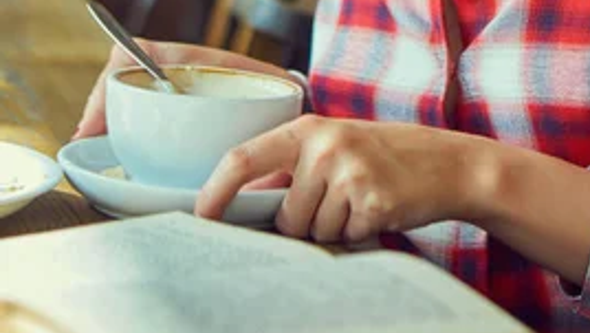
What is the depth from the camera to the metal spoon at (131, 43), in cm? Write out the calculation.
Edges: (86, 0), (175, 93)
Real span parallel to the image plane ≈ 7.2 cm
Span in the image = √((175 − 86)² + (93 − 0)²) = 129 px
Focal length ≈ 2620 px
Depth = focal length × real span ÷ span in the image = 2620 × 7.2 ÷ 129 = 146.2 cm
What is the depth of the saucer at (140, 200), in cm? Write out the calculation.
Edges: (57, 159), (274, 226)
Real span parallel to the image plane ≈ 11.7 cm
Span in the image = √((274 − 57)² + (226 − 159)²) = 227 px
Depth = focal length × real span ÷ span in the image = 2620 × 11.7 ÷ 227 = 135.0 cm
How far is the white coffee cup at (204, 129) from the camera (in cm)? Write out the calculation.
Edges: (105, 111), (302, 111)
Real span parallel to the image plane ≈ 10.2 cm
Span in the image = 302 − 105 = 197 px
Depth = focal length × real span ÷ span in the image = 2620 × 10.2 ÷ 197 = 135.7 cm
